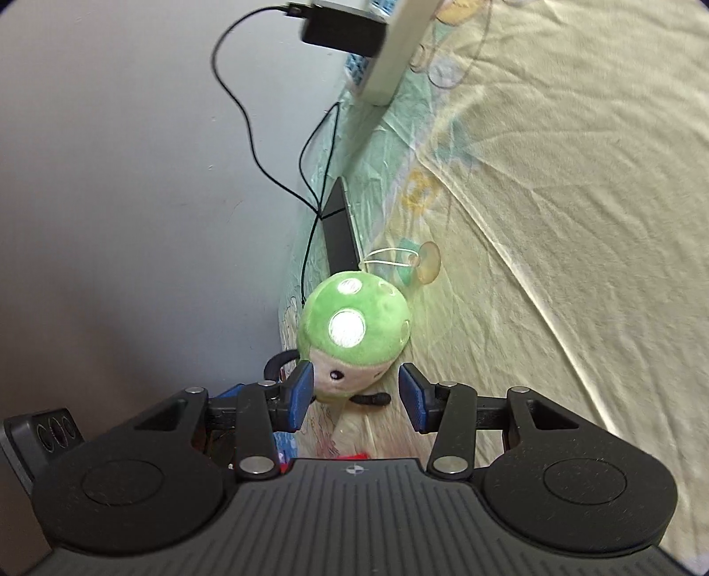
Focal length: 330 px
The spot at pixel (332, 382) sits 22.4 centimetres from the camera.
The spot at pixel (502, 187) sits 16.1 centimetres from the camera.
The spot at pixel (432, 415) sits 9.0 centimetres from the camera.
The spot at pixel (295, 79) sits 40.2 centimetres from the camera.
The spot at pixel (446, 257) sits 20.6 centimetres from the camera.
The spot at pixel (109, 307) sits 61.5 centimetres from the camera.
